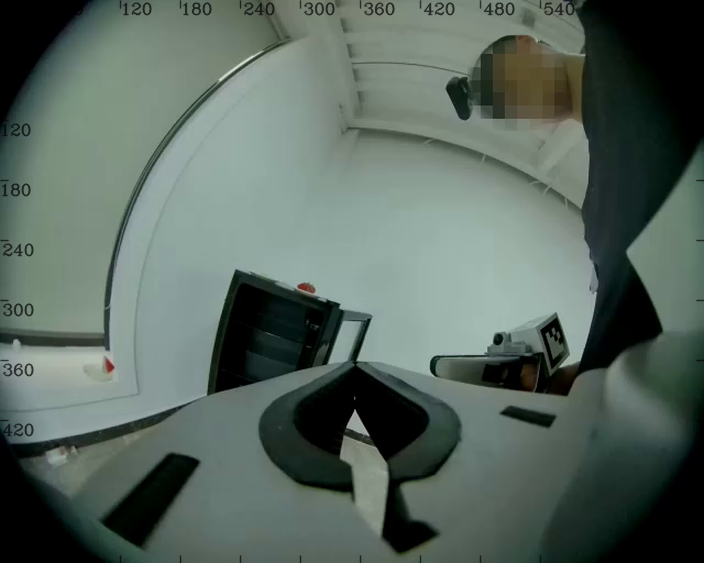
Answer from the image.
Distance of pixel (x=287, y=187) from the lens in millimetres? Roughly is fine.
~1064mm
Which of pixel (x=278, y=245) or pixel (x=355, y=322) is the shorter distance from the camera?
Pixel (x=355, y=322)
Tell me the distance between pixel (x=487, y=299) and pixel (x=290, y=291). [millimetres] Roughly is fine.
~1314mm
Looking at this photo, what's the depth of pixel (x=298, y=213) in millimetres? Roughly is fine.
~1312mm
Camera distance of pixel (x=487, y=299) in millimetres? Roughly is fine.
~1032mm
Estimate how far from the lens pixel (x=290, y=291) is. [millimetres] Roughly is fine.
~546mm
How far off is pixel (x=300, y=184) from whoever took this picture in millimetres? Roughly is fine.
~1170mm
